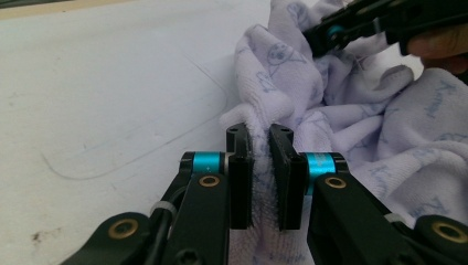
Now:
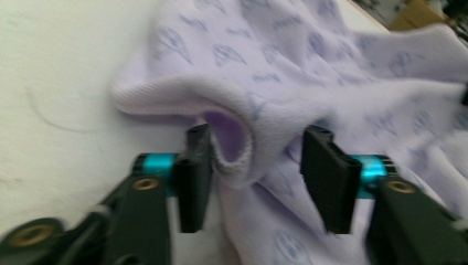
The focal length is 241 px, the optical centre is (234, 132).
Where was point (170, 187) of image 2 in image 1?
on the gripper
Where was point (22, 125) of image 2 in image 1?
[47, 185]
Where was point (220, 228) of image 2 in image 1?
hidden
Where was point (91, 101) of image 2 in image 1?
[94, 150]
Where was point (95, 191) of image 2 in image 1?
hidden
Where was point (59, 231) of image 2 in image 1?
on the gripper
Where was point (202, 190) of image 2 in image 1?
on the gripper
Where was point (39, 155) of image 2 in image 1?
[67, 205]
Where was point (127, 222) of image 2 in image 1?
on the gripper
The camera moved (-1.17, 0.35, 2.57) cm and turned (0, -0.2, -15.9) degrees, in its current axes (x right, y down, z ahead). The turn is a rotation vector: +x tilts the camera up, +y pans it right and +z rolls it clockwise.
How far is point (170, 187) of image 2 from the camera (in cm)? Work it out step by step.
In image 1: it moves with the camera, so can't triangulate
Depth ≈ 7.4 cm
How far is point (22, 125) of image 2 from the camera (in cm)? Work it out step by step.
In image 1: (47, 185)
Lens distortion: small
With the camera's turn undone = (47, 185) rotated by (0, 0.2, 15.9) degrees = (41, 132)
Parallax in x = 41 − 22 = 19 px
Pixels from centre = 41 − 234 = -193 px
Depth = (focal length × move right − pixels from centre × move ahead) ÷ parallax = (241 × (-1.17) − (-193) × 2.57) ÷ 19 = (-281.97 − (-496.01)) ÷ 19 = 214.04 ÷ 19 = 11.3 cm
